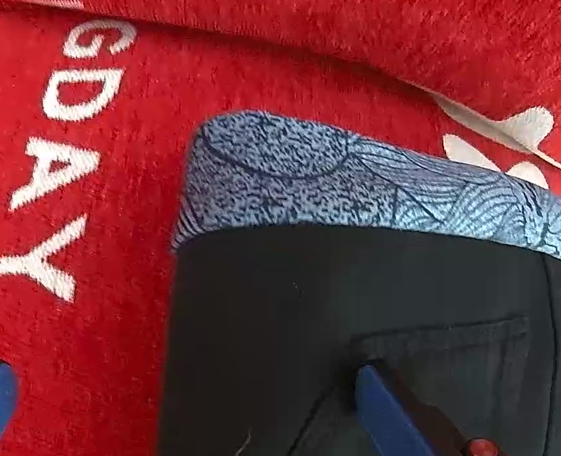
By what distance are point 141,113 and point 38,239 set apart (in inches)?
2.91

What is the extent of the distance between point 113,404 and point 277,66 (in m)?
0.183

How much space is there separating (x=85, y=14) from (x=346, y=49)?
0.445ft

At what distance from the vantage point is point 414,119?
9.28 inches

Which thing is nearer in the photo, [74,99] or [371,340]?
[371,340]

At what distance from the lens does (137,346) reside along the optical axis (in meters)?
0.160

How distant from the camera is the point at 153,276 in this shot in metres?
0.167

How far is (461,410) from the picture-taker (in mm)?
119

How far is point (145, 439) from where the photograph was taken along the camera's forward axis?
15.4 cm

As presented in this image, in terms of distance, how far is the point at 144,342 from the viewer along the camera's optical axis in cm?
16.1

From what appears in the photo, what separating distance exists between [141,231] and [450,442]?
0.142 metres

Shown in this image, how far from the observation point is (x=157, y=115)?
0.583 feet

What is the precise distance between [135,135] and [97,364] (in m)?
0.103

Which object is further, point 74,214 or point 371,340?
point 74,214

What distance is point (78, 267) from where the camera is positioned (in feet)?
0.511

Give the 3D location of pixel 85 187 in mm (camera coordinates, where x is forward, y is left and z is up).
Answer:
(162, 83, 18)

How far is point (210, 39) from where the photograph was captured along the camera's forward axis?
0.195m

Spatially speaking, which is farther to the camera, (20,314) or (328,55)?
(328,55)

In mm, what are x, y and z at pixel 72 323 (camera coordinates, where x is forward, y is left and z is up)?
(151, 86, -40)

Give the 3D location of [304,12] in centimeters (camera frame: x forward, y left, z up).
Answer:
(17.3, -1.6, 10.0)

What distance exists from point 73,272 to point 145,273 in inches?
1.22
